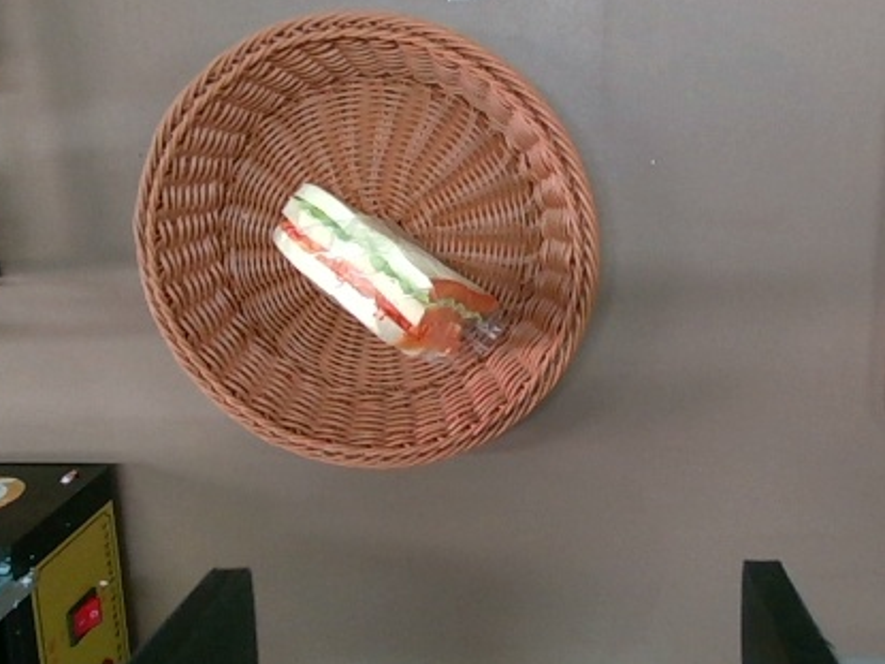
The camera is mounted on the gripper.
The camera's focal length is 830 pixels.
In three-dimensional space, how far apart are the basket at (216, 327) and the sandwich at (382, 270)? Answer: 0.156 m
Is the sandwich at (382, 270)'s width under 0.07 m? Answer yes or no. Answer: yes
Width of the basket at (216, 327) please. Answer: 0.296 m
